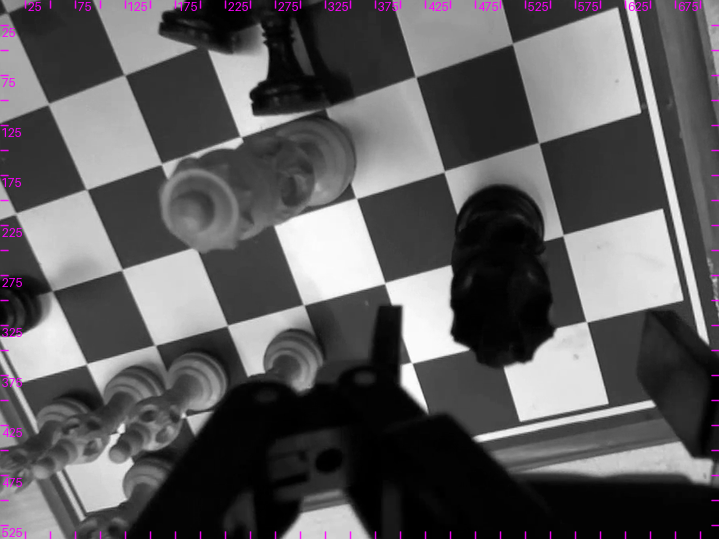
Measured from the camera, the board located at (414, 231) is 10 inches away.
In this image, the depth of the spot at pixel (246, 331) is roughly 11 inches.
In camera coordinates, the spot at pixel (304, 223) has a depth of 10 inches.
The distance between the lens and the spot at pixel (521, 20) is 9 inches.
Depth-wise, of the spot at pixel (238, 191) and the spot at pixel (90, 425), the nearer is the spot at pixel (238, 191).
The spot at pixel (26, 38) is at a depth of 11 inches.
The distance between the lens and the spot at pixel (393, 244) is 10 inches.
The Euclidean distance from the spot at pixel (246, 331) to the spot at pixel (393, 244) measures 3 inches.
